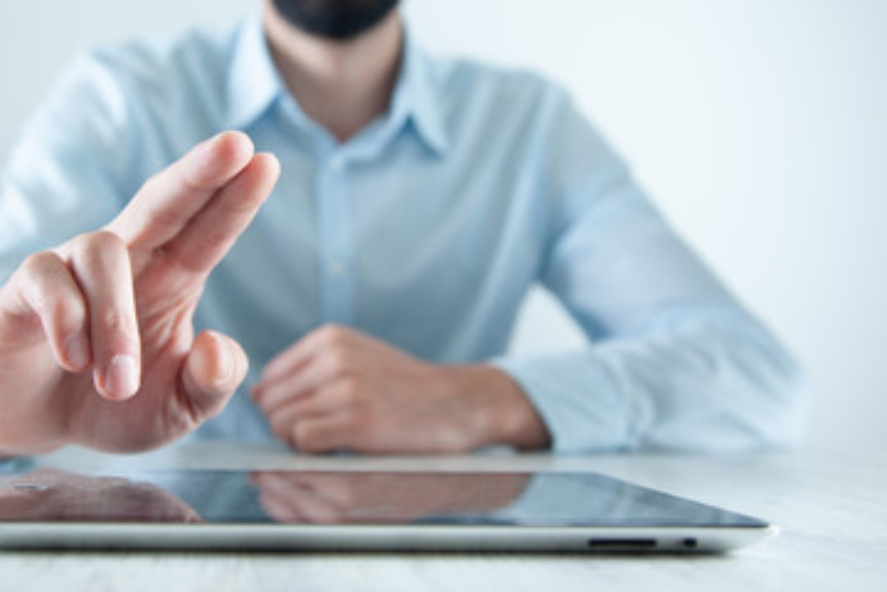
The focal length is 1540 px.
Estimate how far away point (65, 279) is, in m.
0.50
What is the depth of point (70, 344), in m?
0.50
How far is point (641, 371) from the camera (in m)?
0.78
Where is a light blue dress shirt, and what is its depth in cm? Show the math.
Location: (380, 247)
Endpoints: (11, 181), (794, 366)
Span in pixels = sqrt((794 - 11)^2 + (366 - 181)^2) = 805 px
True span ≈ 48.0 cm
Distance = focal length * true span / span in pixels = 1540 * 48.0 / 805 = 91.8 cm
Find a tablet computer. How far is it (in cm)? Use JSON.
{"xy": [336, 514], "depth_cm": 45.5}
